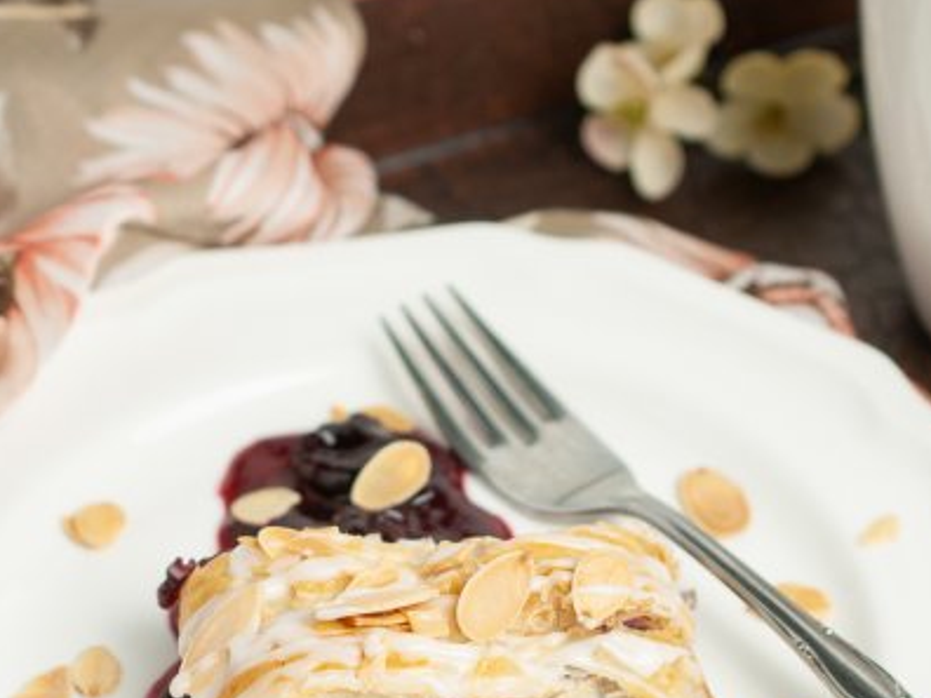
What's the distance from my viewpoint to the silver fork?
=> 23.5 in
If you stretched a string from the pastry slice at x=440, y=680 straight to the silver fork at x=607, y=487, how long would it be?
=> 3.3 in
